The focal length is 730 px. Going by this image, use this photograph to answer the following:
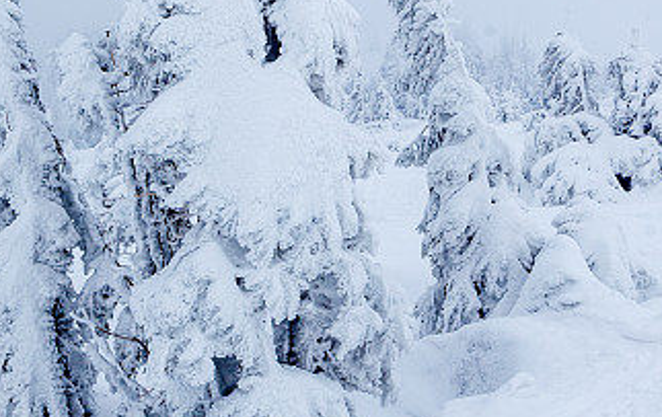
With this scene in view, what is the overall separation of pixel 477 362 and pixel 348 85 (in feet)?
19.5

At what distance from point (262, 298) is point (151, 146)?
2.22 metres

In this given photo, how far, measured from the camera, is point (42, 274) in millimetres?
10858

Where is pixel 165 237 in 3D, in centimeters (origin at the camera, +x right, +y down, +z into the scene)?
(-207, 34, 944)

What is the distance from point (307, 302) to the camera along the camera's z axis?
9.72m

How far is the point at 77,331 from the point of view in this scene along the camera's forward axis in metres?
11.5

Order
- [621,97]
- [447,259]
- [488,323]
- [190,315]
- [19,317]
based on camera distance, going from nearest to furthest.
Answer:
[190,315] → [19,317] → [488,323] → [447,259] → [621,97]

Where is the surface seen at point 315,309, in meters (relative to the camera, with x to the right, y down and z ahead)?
(-0.19, 1.28, 9.71)

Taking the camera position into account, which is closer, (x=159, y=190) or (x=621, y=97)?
(x=159, y=190)

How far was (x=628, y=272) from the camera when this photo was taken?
15919 mm

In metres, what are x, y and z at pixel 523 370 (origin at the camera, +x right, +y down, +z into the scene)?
(3.08, 2.56, 11.93)

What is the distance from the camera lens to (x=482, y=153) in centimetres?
1513

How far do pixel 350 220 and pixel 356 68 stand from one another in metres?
2.04

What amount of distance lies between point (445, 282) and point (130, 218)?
8.69 meters

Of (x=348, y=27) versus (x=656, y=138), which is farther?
(x=656, y=138)

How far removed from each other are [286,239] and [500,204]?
820 cm

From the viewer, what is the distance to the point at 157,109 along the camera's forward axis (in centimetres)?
840

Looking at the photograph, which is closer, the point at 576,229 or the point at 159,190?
the point at 159,190

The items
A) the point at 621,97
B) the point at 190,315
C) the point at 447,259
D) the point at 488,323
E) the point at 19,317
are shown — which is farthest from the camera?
the point at 621,97

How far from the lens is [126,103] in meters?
9.75

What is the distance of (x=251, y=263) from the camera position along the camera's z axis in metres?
8.76

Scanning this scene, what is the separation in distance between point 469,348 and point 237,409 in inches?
228

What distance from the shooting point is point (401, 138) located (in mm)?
66293
